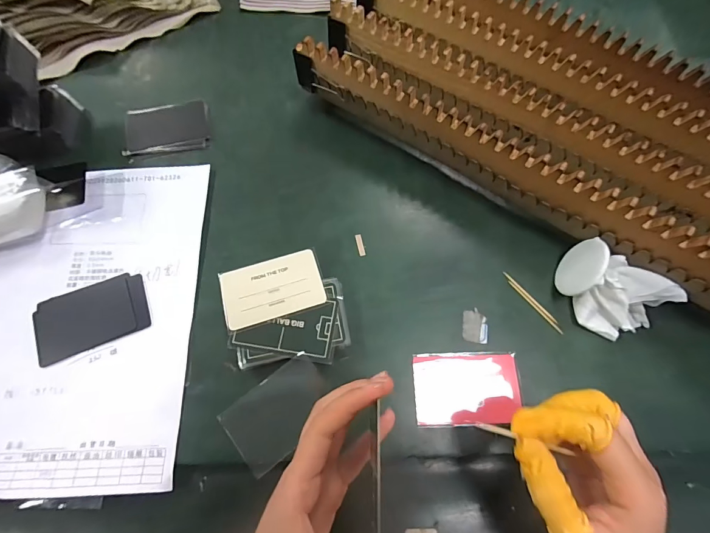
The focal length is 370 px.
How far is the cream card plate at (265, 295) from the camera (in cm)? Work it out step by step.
Opposite edges: (222, 304), (321, 276)
Actual size ≈ 9.0 cm
Apparent size = sqrt((321 - 222)^2 + (304 - 276)^2) = 103 px
Depth = focal length * actual size / apparent size = 370 * 9.0 / 103 = 32.3 cm
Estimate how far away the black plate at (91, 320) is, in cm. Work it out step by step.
Opposite edges: (34, 337), (145, 296)
Actual size ≈ 10.7 cm
Apparent size = sqrt((145 - 34)^2 + (337 - 296)^2) = 118 px
Depth = focal length * actual size / apparent size = 370 * 10.7 / 118 = 33.6 cm
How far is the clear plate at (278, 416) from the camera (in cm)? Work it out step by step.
Opposite edges: (236, 448), (325, 381)
Actual size ≈ 8.9 cm
Apparent size = sqrt((325 - 236)^2 + (448 - 381)^2) = 111 px
Depth = focal length * actual size / apparent size = 370 * 8.9 / 111 = 29.7 cm
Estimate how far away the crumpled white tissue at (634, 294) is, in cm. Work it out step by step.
Opposite edges: (656, 273), (598, 335)
Actual size ≈ 7.3 cm
Apparent size = sqrt((656 - 598)^2 + (335 - 273)^2) = 85 px
Depth = focal length * actual size / apparent size = 370 * 7.3 / 85 = 31.8 cm
